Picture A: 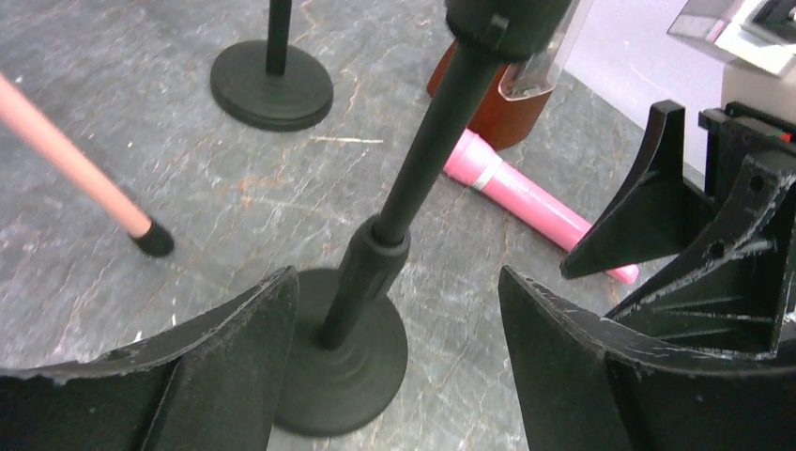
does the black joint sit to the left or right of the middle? Left.
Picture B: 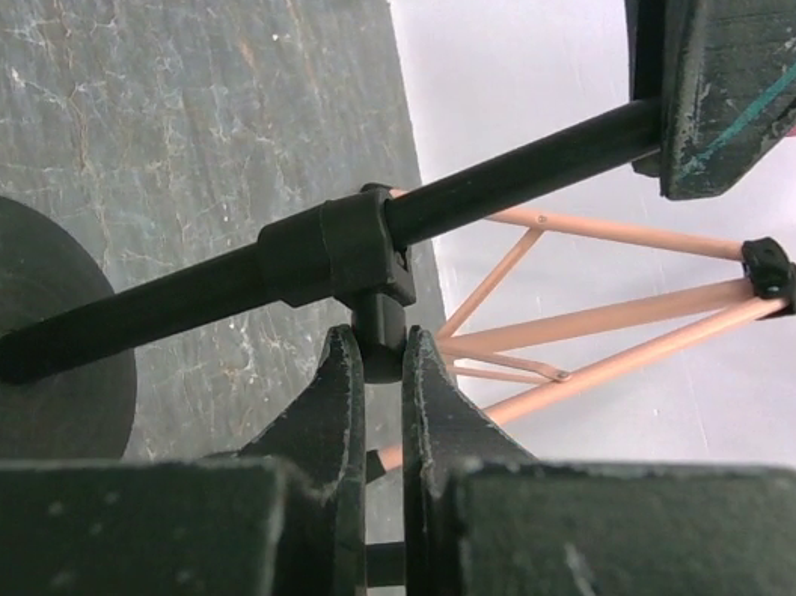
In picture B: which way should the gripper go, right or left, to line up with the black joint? Right.
